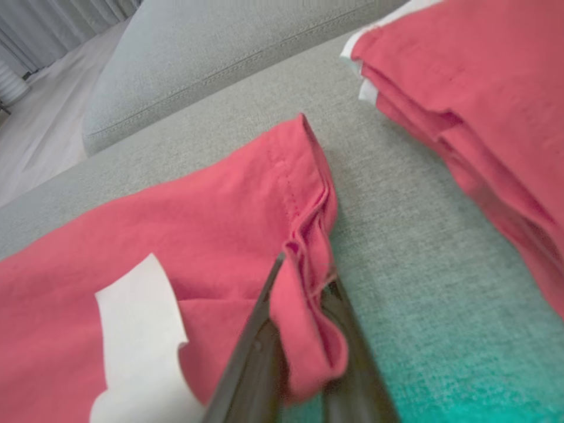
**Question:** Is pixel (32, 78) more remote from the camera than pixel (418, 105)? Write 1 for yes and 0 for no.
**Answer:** 1

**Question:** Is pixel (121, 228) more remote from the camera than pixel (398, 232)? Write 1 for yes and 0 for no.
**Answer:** 1

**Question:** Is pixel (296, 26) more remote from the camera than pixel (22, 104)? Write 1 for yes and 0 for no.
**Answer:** 0

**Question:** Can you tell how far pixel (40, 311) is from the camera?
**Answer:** 11.8 cm

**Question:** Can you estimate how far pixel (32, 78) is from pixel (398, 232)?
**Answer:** 406.1 cm

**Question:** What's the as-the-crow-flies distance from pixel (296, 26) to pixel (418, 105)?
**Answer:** 33.2 cm

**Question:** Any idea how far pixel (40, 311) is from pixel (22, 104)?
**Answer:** 313.8 cm

